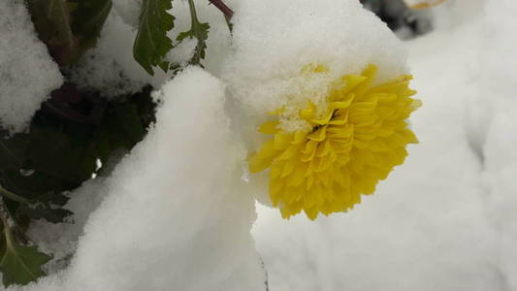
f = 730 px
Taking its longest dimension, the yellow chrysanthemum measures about 6 cm.
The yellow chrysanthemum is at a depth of 23 cm.
